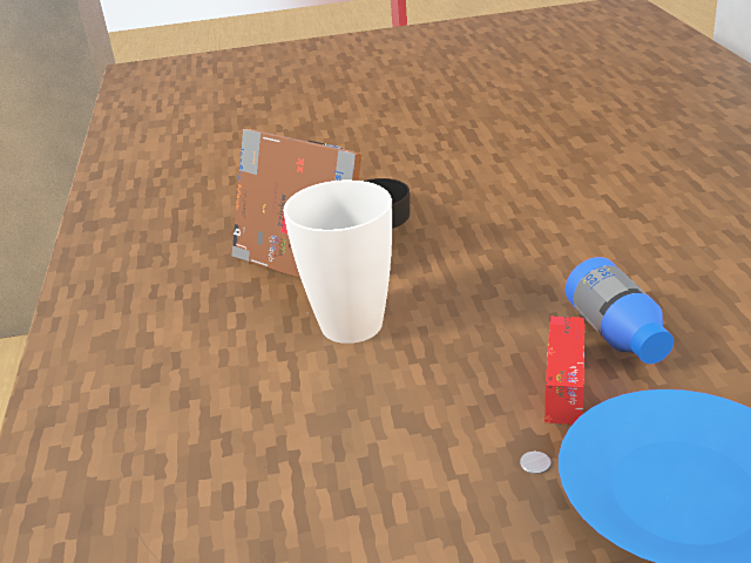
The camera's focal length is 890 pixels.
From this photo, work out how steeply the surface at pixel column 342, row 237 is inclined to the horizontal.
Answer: 88°
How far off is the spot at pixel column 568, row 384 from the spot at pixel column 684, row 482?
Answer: 102 millimetres
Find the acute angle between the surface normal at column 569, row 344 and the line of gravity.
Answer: 0°
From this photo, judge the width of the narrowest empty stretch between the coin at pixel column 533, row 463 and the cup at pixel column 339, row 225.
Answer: 187 millimetres
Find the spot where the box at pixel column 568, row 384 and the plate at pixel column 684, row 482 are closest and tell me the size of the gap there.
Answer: 7 millimetres
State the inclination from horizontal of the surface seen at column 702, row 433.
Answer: 26°
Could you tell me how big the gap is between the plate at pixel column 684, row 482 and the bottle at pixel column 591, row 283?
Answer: 41 millimetres
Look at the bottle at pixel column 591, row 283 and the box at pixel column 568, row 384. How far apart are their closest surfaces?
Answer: 14 millimetres
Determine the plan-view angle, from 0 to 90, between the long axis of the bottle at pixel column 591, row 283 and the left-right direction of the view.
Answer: 73°
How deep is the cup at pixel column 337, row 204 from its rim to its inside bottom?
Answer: 115 millimetres
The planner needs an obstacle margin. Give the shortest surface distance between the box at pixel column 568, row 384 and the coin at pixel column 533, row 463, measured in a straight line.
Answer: 33 millimetres
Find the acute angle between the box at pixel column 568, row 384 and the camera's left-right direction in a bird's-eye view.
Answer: 79°
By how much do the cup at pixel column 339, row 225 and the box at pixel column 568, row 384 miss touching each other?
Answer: 138 millimetres
